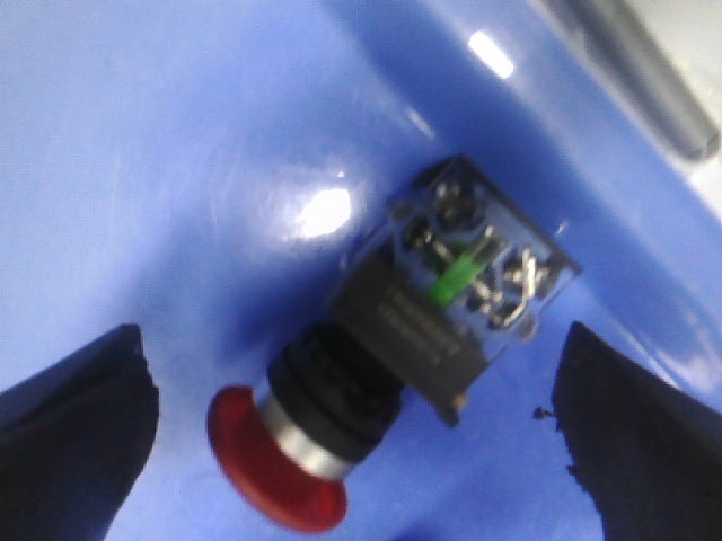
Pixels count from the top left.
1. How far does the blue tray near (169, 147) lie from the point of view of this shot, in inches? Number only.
4.9
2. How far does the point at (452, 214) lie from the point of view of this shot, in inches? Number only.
3.8
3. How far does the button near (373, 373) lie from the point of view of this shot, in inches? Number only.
4.2
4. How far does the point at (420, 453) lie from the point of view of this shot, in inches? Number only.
5.3
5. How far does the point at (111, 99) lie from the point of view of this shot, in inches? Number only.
4.9
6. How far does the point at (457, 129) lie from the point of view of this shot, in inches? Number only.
4.5
